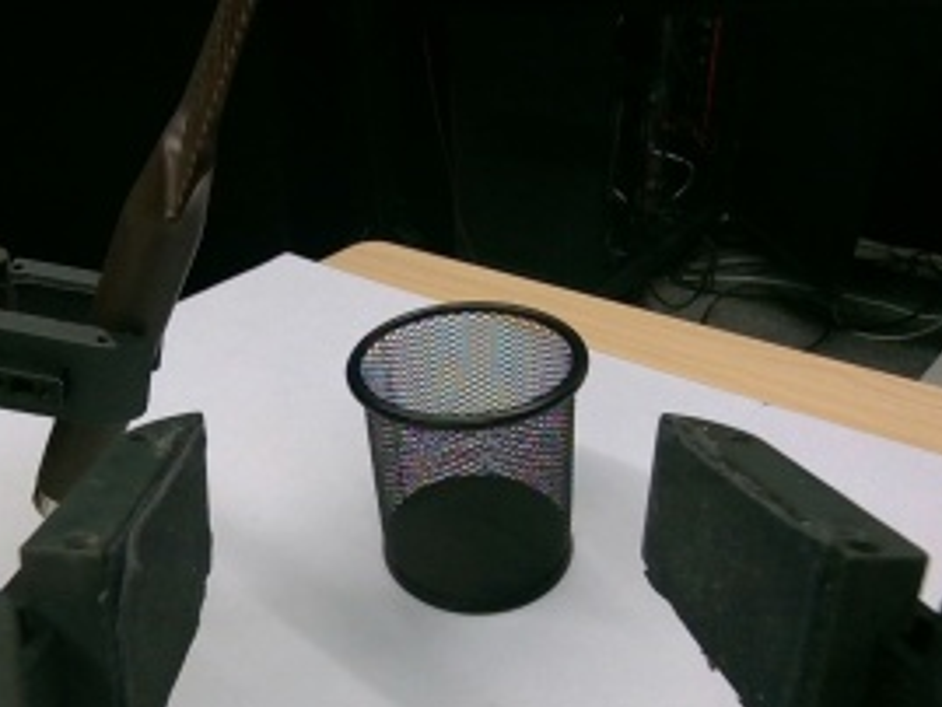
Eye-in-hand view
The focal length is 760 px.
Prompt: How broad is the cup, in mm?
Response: Best guess: 74 millimeters.

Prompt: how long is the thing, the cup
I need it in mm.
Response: I'd guess 127 millimeters.

